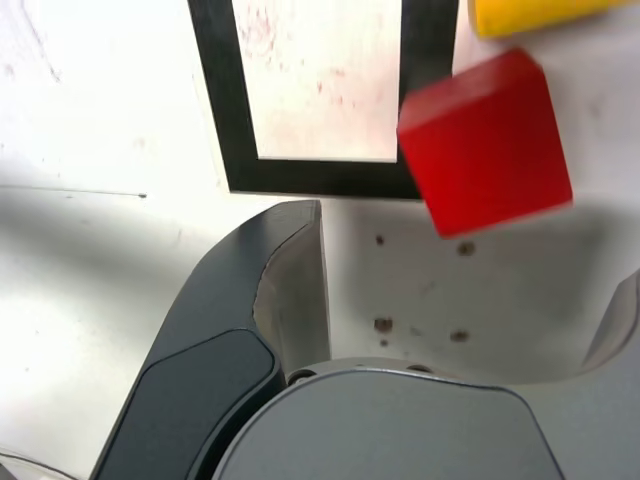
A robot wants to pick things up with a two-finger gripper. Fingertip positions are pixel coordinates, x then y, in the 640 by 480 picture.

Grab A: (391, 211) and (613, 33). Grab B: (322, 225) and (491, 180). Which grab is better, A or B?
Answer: A

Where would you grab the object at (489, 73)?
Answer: [[392, 163], [579, 94]]

